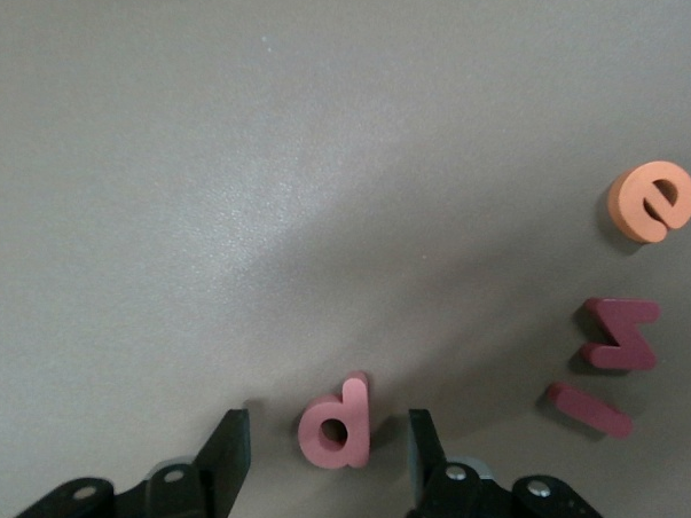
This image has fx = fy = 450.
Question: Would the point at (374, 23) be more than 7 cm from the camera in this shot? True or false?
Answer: true

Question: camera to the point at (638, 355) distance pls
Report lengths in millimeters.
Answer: 150 mm

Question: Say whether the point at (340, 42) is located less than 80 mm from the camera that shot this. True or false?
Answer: false

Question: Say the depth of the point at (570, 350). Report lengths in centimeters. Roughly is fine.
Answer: 16 cm

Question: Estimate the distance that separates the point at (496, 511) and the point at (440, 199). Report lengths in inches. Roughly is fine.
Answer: 4 in

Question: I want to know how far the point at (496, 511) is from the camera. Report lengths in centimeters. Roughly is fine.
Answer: 10 cm

